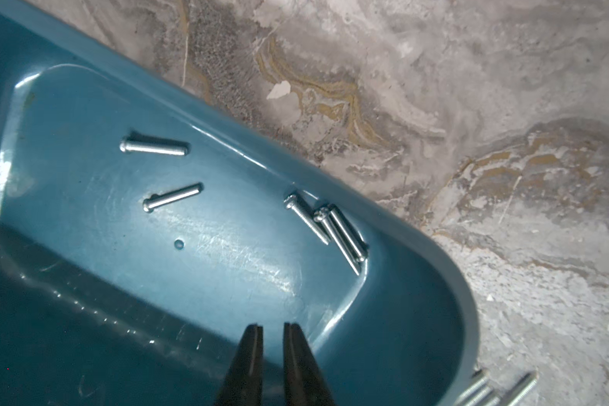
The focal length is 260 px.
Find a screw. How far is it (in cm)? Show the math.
Location: (291, 202)
Edges: (288, 196), (318, 237)
Span in the image = √((318 − 288)² + (237 − 196)²) = 51 px
Real span ≈ 2.8 cm
Depth = focal length × real span / span in the image = 260 × 2.8 / 51 = 14.3 cm
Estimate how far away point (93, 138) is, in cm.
13.9
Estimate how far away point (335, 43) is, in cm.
12.7
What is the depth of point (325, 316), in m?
0.159
